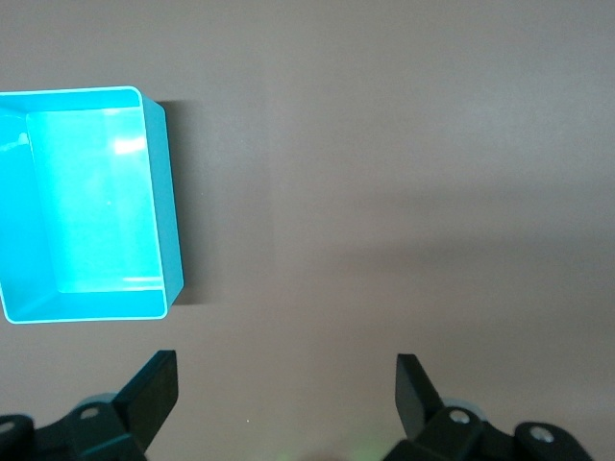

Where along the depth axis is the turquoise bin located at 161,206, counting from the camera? 544 mm
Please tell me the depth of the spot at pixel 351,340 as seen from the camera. 649 mm
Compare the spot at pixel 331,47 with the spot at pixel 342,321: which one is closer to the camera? the spot at pixel 331,47
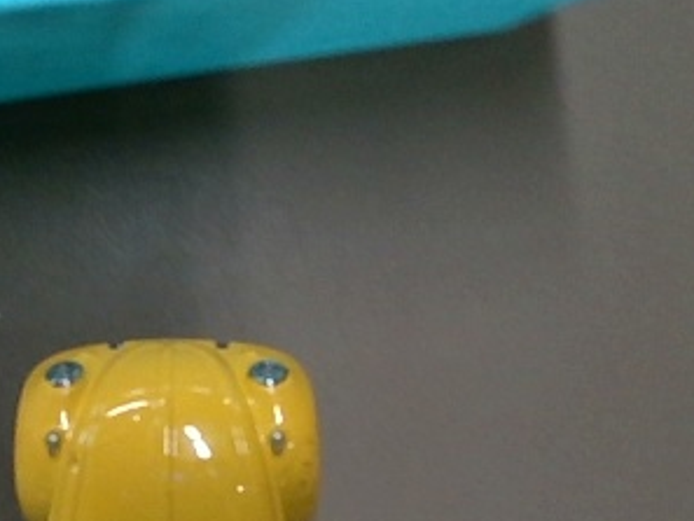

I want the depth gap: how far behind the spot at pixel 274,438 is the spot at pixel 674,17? 109 mm
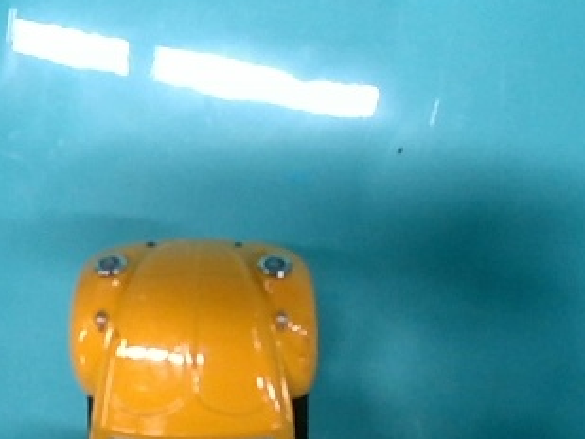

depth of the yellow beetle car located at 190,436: 129 mm
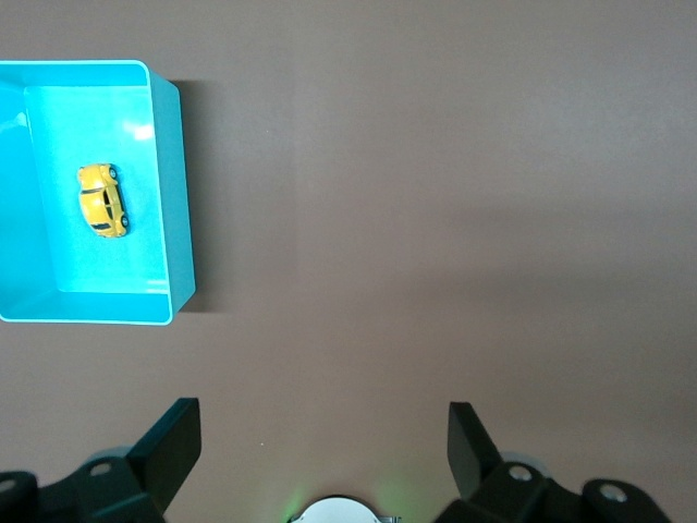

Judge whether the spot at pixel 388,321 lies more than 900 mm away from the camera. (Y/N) N
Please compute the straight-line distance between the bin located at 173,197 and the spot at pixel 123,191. 115 mm
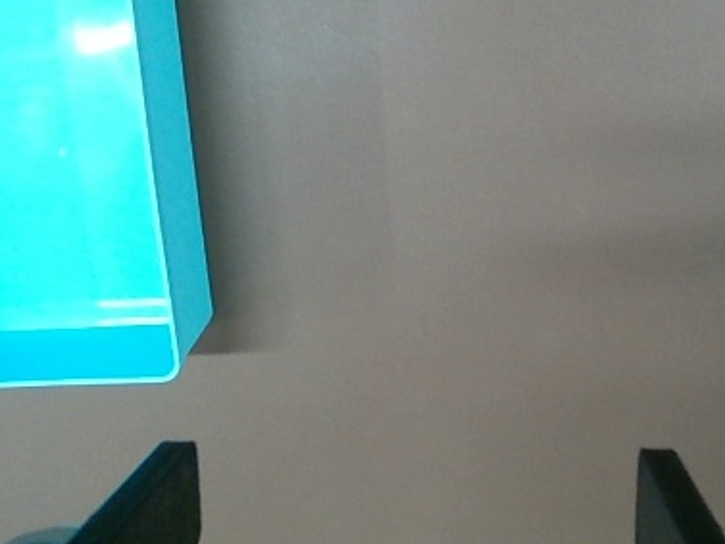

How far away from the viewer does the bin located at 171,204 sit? 577 mm
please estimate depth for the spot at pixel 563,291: 613 mm
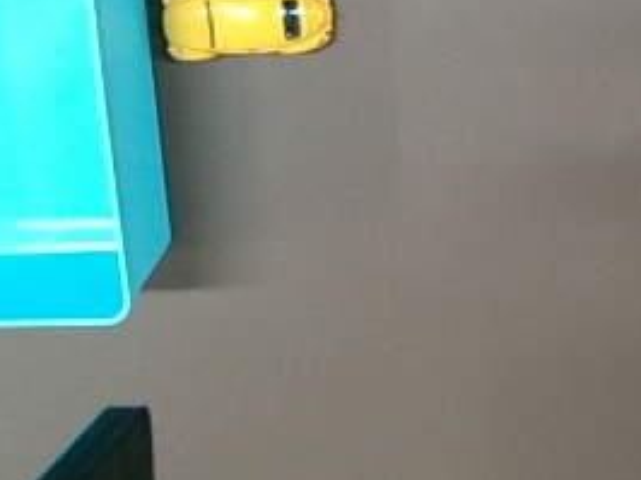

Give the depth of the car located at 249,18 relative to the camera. 572 mm
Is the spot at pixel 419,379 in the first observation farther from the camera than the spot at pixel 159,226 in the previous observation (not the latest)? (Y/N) N
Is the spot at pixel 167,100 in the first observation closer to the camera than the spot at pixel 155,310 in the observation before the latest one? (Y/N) Y
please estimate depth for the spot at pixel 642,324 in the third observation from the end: 628 mm
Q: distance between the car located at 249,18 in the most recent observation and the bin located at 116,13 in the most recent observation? 76 mm
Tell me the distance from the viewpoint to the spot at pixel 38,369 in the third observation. 191 mm
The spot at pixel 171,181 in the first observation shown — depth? 597 mm
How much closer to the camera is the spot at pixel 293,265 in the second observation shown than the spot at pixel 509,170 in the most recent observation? 383 mm
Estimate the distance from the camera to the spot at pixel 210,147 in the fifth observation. 626 mm
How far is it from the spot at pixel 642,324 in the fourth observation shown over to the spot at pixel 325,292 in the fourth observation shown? 478 mm
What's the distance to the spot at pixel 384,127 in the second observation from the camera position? 230 mm
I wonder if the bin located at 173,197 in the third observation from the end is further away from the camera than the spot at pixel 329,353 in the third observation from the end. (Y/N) N
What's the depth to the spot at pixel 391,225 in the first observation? 609 mm
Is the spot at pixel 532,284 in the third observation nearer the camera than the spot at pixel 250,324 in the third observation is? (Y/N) N
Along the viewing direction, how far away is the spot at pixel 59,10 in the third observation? 183 mm
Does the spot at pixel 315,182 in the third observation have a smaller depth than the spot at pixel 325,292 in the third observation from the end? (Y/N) Y
